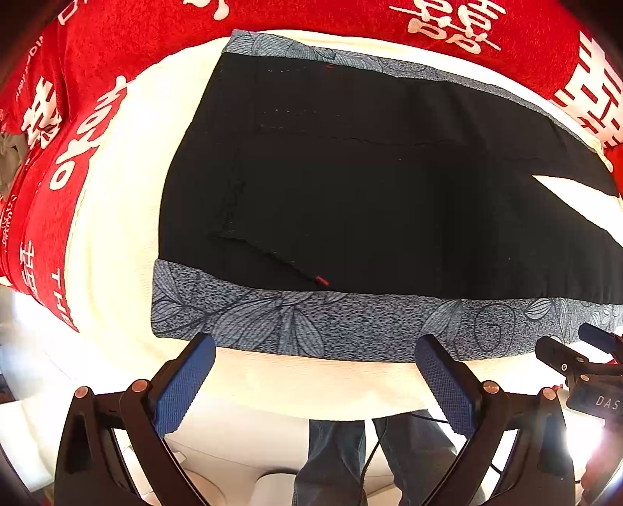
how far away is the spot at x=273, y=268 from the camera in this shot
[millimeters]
Around 175 millimeters.
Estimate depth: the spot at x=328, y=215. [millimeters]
About 188 millimeters from the camera.
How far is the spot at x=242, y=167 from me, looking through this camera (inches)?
That's 7.5 inches.
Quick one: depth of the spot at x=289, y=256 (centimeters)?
Somewhere near 17.8 centimeters.
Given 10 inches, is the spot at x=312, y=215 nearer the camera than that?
yes
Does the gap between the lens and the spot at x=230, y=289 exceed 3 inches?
yes
